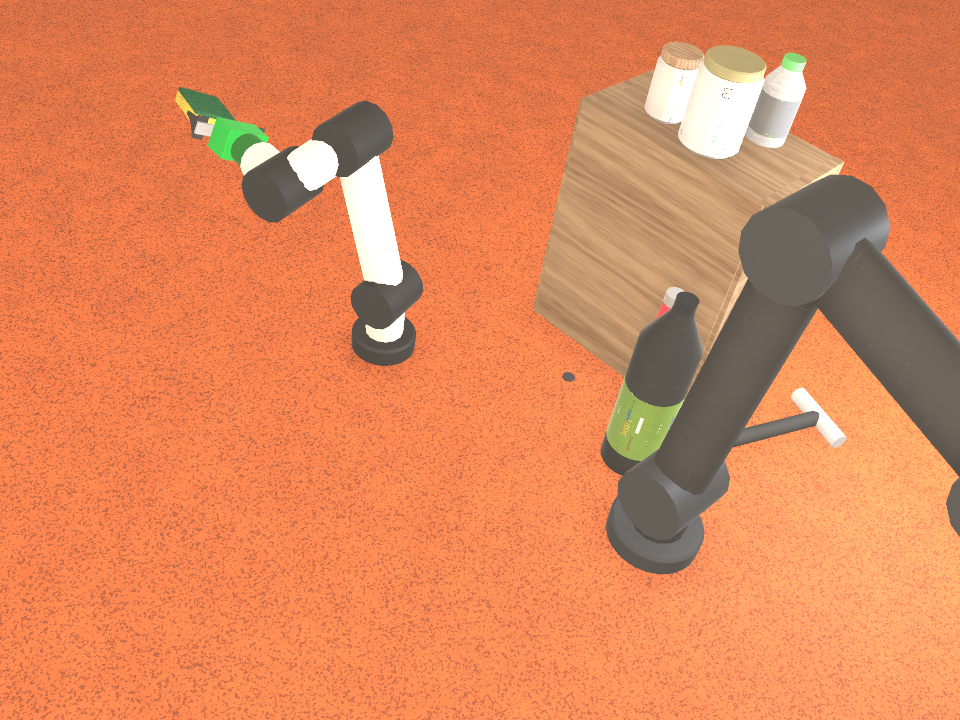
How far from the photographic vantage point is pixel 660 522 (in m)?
1.18

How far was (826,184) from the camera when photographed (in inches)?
35.68

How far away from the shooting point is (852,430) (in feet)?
4.93

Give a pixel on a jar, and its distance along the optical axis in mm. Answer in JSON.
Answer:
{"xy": [722, 101], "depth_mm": 1205}

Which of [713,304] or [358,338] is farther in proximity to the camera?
[358,338]

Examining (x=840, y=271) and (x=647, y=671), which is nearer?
(x=840, y=271)

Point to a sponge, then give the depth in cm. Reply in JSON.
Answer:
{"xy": [202, 105], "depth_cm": 139.5}

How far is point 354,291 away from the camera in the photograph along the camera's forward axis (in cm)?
139.6

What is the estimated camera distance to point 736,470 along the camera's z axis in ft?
4.61

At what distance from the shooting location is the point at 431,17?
241.5 centimetres

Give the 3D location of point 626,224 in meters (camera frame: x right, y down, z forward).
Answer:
(0.218, -0.202, 1.377)

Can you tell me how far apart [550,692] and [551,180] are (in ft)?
3.70

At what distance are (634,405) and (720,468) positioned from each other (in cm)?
14.7

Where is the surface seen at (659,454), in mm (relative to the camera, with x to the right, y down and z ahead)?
(228, 120, 1175)

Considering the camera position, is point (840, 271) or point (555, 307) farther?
point (555, 307)

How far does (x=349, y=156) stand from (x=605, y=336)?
522mm

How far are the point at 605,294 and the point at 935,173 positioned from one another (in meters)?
1.16

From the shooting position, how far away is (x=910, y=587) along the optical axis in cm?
129.1

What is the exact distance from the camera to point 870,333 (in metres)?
0.86
